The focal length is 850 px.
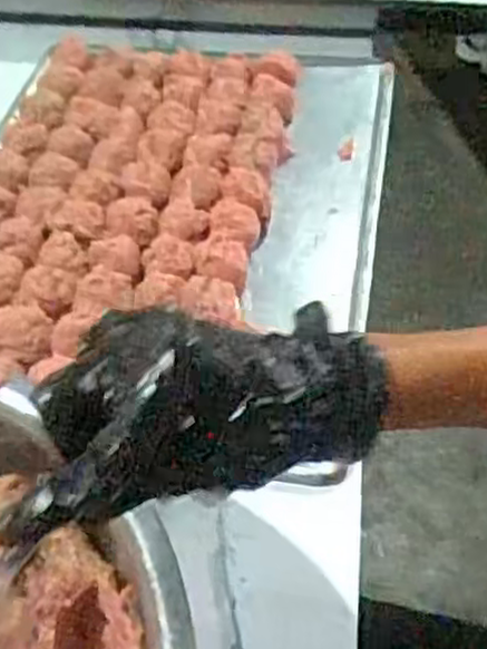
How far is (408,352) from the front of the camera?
13.10 inches

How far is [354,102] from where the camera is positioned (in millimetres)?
743

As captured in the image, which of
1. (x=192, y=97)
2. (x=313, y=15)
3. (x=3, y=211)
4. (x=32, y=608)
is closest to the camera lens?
(x=32, y=608)

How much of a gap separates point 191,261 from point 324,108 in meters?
0.230

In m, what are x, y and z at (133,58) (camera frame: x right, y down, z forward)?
(-0.099, -0.238, 0.764)

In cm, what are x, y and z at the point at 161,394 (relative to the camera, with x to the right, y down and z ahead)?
(-2.8, 2.4, 28.7)

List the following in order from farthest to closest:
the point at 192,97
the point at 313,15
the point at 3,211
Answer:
the point at 313,15 > the point at 192,97 > the point at 3,211

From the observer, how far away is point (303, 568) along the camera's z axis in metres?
0.453

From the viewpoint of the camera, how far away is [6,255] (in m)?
0.591

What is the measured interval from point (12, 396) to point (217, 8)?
524 millimetres

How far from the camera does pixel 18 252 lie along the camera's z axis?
59.5 cm

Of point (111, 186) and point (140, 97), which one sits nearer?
point (111, 186)

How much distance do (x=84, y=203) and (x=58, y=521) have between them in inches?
15.25

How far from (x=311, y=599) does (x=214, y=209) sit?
0.285m

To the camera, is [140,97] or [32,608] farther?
[140,97]

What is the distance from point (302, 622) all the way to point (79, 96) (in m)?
0.486

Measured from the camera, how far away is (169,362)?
0.287 metres

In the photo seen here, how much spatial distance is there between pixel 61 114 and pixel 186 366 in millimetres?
484

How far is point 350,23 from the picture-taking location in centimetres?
79.1

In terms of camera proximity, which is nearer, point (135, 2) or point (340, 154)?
point (340, 154)

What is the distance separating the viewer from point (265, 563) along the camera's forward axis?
0.452 m

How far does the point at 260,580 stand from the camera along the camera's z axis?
1.466 ft

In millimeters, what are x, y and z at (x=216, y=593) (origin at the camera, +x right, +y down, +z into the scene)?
(-14, 141, 441)
